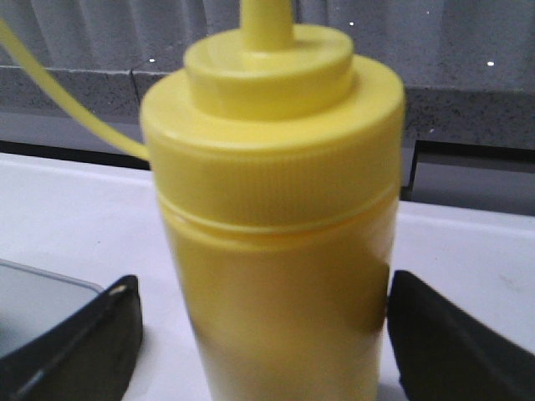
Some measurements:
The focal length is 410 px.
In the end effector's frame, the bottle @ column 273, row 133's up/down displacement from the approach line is 5.4 cm up.
